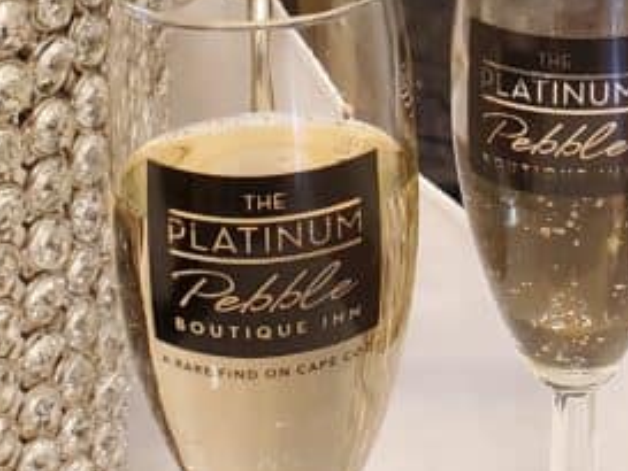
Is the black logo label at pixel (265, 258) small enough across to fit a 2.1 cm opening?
no
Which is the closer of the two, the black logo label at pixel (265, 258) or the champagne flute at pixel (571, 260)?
The black logo label is nearer.
